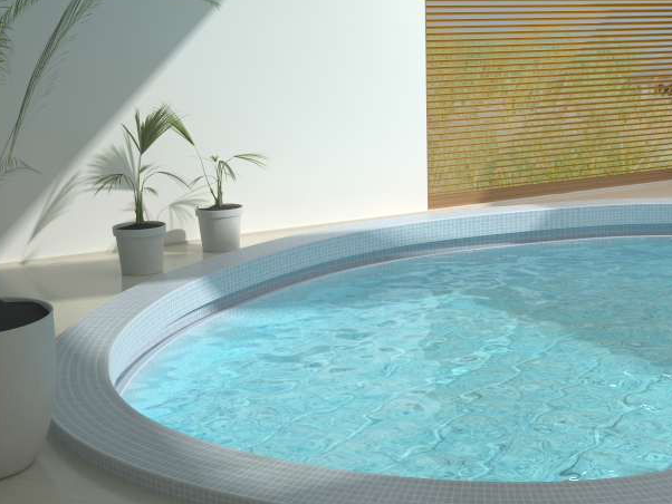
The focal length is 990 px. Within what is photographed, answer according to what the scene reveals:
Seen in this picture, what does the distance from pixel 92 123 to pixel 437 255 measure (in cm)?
333

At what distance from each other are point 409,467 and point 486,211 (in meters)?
5.32

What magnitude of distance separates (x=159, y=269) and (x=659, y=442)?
13.9 feet

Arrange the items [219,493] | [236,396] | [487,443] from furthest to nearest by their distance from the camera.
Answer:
[236,396] > [487,443] > [219,493]

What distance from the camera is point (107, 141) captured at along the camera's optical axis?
8.44m

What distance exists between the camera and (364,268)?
8.85 metres

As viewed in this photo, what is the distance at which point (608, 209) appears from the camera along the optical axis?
9.78 metres

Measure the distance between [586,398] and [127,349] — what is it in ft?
8.81

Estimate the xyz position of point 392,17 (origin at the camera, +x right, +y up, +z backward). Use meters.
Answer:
(0.54, 2.27, -9.56)

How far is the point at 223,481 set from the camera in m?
3.74

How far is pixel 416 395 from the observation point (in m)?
5.57

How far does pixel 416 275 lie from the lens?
8485 mm

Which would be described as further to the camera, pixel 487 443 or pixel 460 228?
pixel 460 228

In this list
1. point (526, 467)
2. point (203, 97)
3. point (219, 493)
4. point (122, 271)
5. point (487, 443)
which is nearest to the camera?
point (219, 493)

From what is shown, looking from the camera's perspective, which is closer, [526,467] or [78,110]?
[526,467]

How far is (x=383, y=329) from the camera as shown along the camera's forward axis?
6.90m

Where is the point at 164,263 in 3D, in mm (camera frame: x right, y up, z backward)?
(-1393, -95, -8068)

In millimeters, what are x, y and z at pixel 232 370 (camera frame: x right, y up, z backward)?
(-637, -733, -6111)

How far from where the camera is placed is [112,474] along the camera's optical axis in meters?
4.01

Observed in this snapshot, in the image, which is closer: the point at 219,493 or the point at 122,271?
the point at 219,493

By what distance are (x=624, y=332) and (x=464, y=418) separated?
1937 millimetres

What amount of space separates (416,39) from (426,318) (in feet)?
12.0

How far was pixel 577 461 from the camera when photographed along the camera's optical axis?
462 cm
